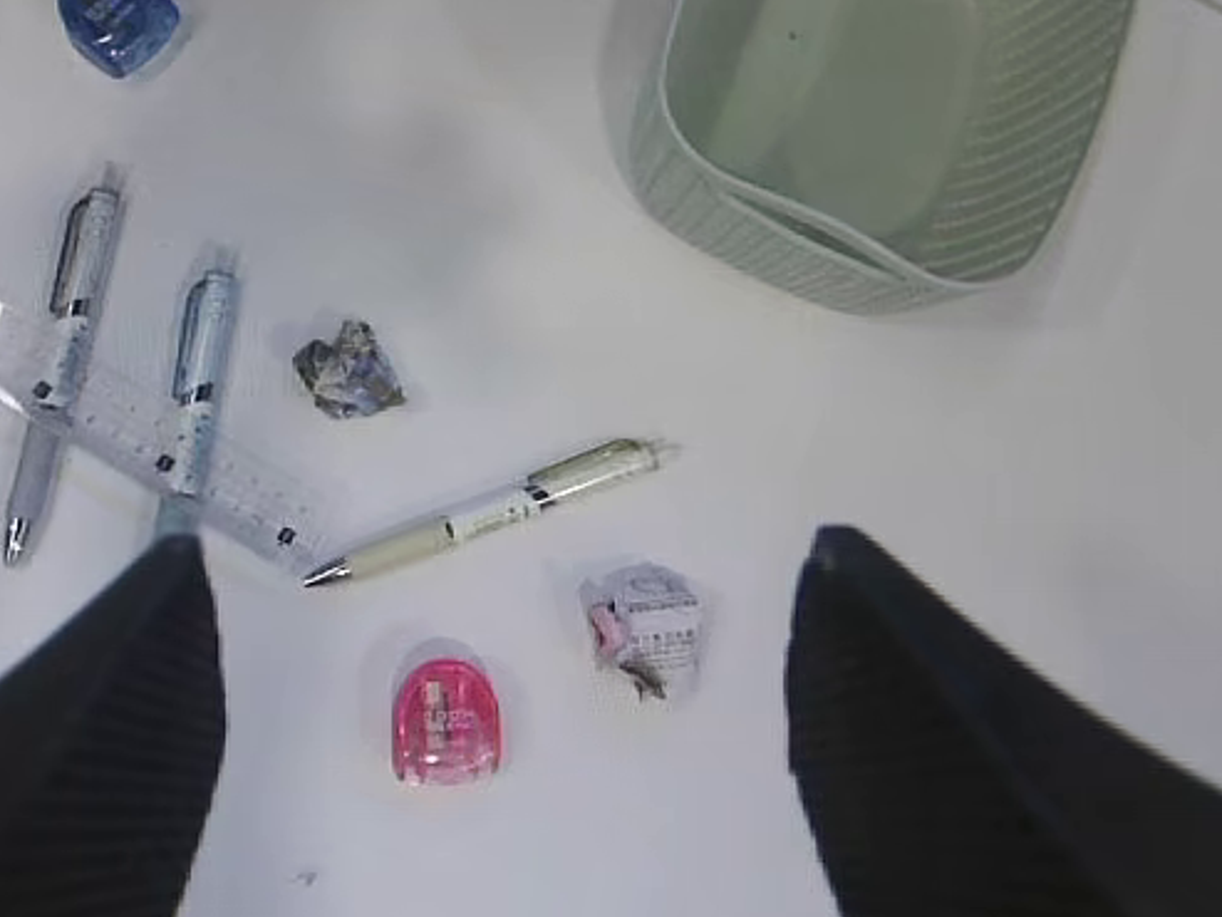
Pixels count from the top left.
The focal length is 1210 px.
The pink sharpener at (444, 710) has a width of 4 cm.
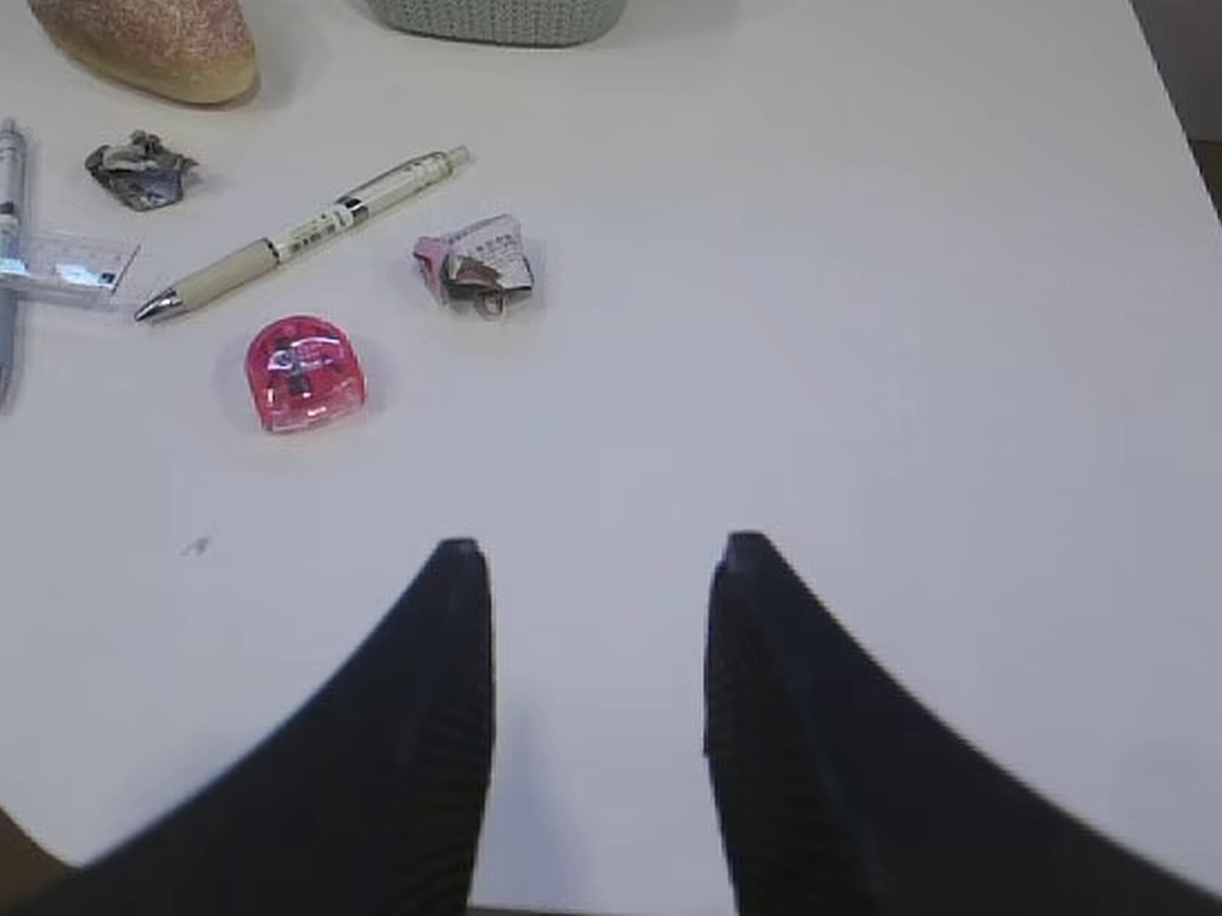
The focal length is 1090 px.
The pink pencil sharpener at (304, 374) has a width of 4 cm.
